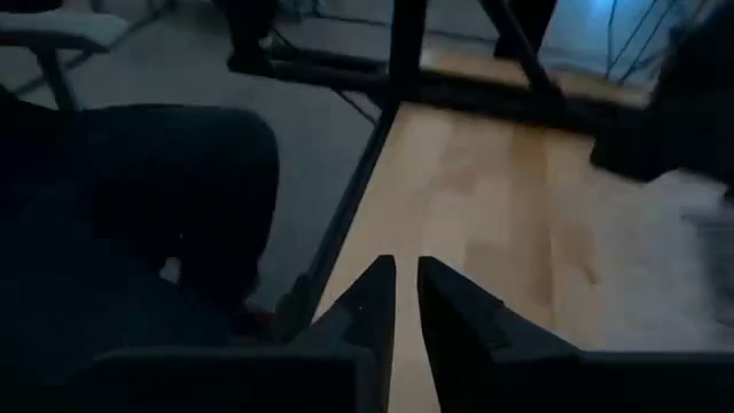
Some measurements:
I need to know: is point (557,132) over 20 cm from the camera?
Yep.
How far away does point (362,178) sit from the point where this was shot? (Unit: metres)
Approximately 0.447 m.
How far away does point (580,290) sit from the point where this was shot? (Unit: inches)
13.9 in or so.
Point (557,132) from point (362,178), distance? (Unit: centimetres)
Estimated: 30.0 cm.
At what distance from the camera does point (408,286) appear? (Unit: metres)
Depth: 0.349 m.
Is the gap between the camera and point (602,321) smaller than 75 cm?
Yep.
